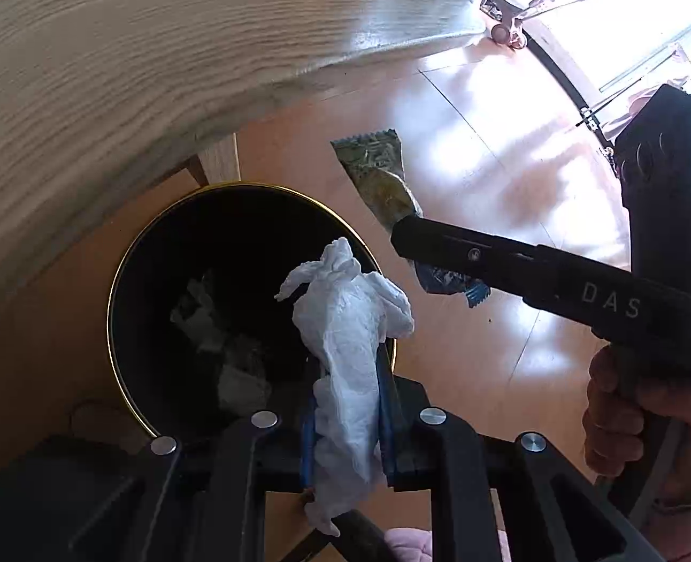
What's the depth to the crumpled white tissue at pixel (348, 350)? Reply in plain English. -> The distance between the lens and the crumpled white tissue at pixel (348, 350) is 100 mm.
What depth would a depth sensor at the camera report for the spot at (439, 7)? Reply in plain English. -> In camera coordinates, the spot at (439, 7) has a depth of 159 mm.
